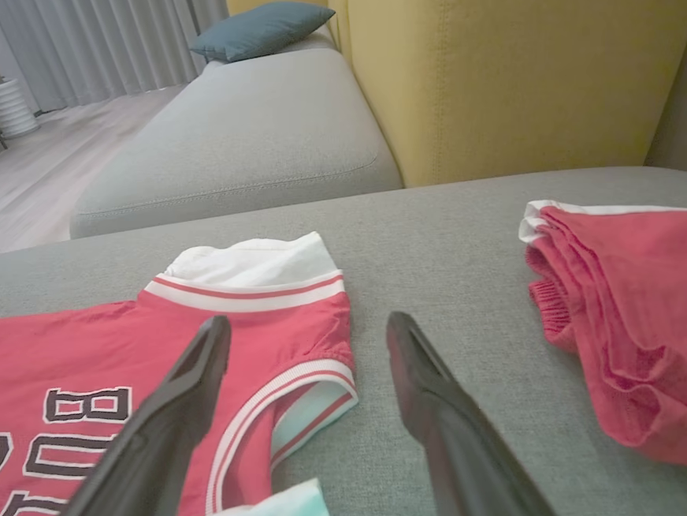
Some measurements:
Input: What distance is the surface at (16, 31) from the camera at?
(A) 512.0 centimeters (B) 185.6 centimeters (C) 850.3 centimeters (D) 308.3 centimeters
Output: D
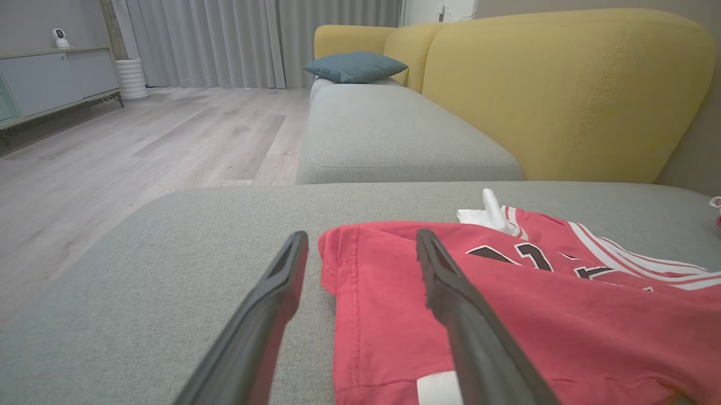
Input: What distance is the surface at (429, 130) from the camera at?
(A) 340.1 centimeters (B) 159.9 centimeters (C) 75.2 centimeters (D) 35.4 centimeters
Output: C
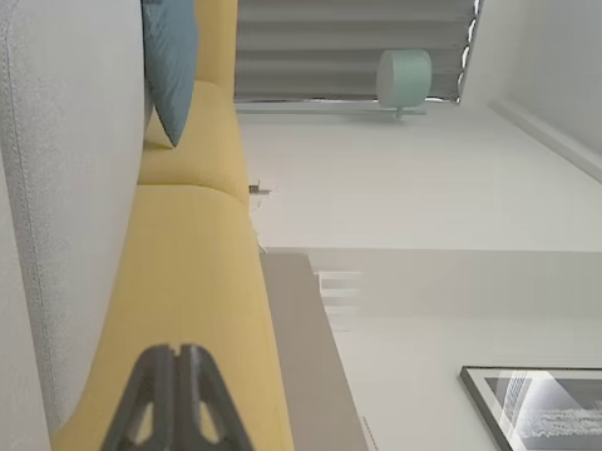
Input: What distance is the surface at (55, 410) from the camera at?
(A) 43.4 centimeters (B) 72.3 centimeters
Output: B
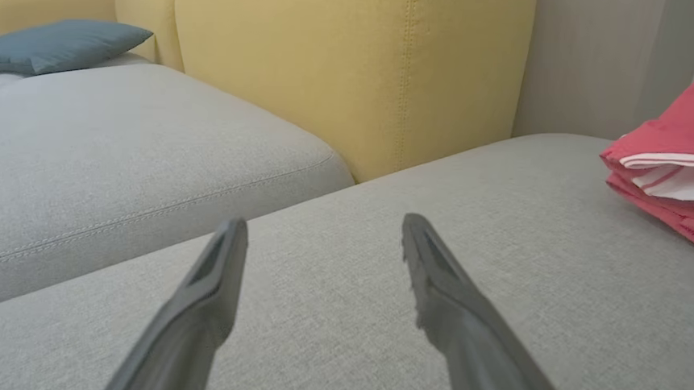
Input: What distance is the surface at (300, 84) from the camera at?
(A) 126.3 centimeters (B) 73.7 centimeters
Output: B
